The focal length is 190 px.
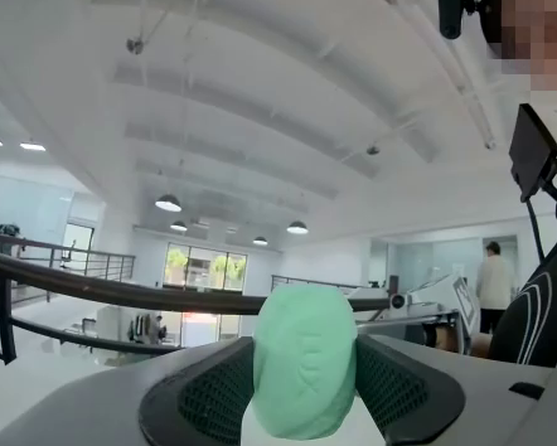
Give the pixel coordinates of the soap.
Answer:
(303, 360)

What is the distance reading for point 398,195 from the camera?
12.865ft

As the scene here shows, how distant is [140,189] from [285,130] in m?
5.20

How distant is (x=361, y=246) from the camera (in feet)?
15.81

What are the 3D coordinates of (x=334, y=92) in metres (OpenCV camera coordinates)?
(0.829, -2.089, 2.671)

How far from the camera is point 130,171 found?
15.440 ft

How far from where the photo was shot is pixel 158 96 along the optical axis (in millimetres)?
2948

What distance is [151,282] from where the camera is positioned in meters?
6.58

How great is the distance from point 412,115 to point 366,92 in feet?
3.04

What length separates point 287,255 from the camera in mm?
7710

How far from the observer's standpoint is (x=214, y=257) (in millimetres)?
7367

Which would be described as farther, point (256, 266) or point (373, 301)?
point (256, 266)

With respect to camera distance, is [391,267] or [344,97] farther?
[391,267]

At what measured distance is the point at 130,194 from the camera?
5.23 m

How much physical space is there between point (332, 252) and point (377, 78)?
466.9 centimetres

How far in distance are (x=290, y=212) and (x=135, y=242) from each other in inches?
233.83

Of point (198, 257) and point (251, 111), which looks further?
point (198, 257)

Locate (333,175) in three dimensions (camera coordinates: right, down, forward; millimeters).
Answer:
(1448, -1292, 4952)
